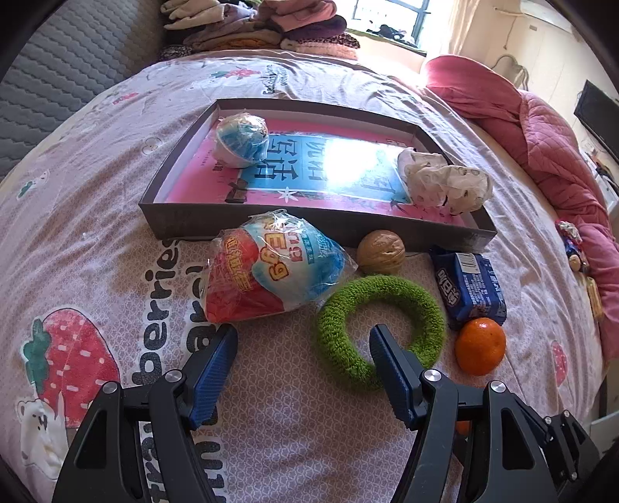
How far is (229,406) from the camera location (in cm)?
10.2

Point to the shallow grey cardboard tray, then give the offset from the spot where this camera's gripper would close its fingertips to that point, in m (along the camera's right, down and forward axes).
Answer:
(186, 221), offset (-0.080, -0.065, 0.015)

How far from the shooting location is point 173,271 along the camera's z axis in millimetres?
142

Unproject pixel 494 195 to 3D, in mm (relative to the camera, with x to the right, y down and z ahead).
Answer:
(275, -102, 256)

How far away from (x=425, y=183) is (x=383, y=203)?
0.044 m

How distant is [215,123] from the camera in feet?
0.859

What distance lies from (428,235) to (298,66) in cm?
59.2

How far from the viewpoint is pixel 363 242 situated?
152 mm

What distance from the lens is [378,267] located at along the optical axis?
5.79 inches

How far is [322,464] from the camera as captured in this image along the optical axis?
9.2cm

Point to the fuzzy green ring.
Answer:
(428,324)

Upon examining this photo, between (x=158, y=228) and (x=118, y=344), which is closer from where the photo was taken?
(x=118, y=344)

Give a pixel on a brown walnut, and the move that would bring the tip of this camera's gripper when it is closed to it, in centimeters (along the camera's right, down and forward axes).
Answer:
[381,252], offset (4.8, -4.3, 1.5)

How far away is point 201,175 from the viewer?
0.642 feet

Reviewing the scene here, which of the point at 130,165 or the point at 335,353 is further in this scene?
the point at 130,165

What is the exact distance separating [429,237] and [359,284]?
0.269 feet

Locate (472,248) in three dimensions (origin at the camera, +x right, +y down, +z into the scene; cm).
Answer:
(15.6, -1.5, 18.2)

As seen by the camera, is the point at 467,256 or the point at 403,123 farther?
the point at 403,123

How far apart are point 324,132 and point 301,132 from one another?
30 mm

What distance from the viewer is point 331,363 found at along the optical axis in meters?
0.106
